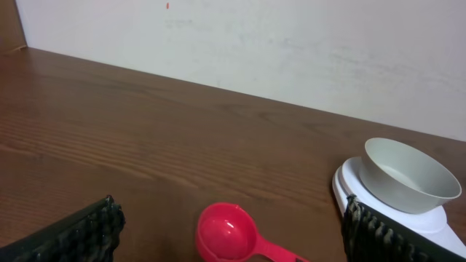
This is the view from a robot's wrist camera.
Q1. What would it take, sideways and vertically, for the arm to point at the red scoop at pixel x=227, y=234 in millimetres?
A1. left 8 mm; down 147 mm

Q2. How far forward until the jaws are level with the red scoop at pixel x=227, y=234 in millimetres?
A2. ~115 mm

